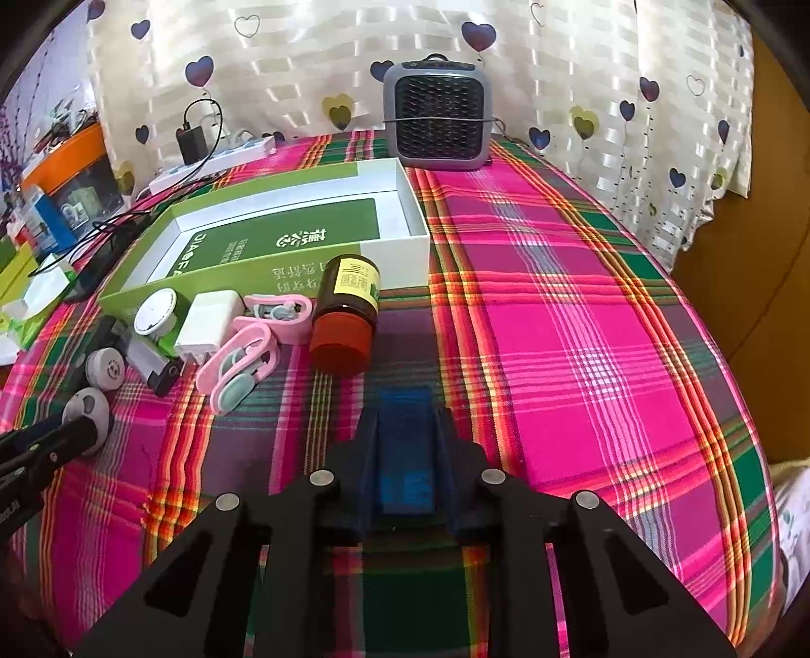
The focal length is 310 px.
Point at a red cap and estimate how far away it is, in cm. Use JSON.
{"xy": [341, 336], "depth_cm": 12.6}
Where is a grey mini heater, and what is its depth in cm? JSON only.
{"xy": [437, 104], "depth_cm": 25.3}
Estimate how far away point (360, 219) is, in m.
0.24
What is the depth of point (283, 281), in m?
0.16
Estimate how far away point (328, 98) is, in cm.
42.6
